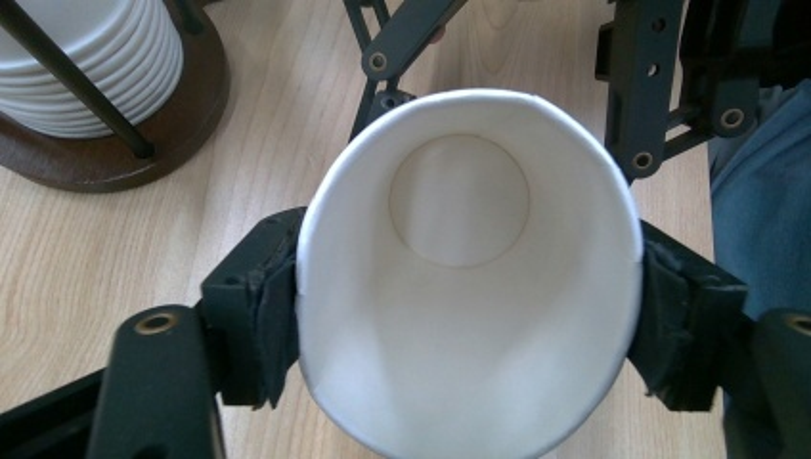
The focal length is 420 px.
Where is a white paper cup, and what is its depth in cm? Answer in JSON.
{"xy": [469, 274], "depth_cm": 13.6}
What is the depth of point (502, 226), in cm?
13.0
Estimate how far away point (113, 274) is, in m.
0.168
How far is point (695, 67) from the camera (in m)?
0.105
